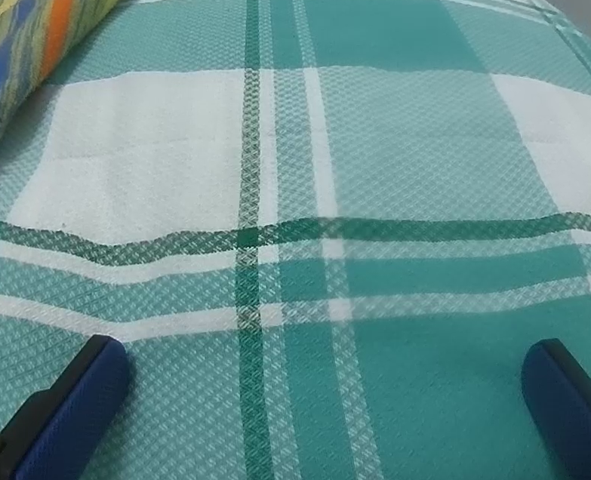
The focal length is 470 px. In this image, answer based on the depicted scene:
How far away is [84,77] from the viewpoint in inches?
6.31

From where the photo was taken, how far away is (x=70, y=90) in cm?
15.5

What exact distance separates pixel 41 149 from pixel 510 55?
0.659 ft

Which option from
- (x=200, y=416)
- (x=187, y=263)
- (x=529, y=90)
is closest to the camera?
(x=200, y=416)

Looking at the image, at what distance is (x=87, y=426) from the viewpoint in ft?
0.253

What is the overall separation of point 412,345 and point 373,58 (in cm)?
12.0

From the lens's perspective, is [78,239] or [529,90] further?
[529,90]

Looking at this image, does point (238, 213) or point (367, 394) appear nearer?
point (367, 394)

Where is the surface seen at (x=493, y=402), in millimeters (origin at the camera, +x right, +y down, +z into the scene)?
(44, 38, 94)

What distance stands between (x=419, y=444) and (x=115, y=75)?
16.0cm

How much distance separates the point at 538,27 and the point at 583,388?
0.219m

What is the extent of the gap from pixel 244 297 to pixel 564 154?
0.414ft

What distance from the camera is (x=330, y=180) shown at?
0.433 ft

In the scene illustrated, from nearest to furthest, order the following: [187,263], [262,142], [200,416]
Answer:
[200,416] < [187,263] < [262,142]

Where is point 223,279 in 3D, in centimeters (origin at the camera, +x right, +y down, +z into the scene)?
(-1.7, 1.0, 11.1)

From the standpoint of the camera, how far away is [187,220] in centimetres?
12.1

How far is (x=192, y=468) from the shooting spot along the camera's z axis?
0.271ft

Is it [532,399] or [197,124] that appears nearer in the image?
[532,399]

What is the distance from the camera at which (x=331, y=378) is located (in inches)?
3.80

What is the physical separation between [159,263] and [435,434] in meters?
0.076

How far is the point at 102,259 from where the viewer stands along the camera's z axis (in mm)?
112

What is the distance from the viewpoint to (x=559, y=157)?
0.146 metres

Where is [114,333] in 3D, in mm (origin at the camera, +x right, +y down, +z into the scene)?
(-42, 22, 100)
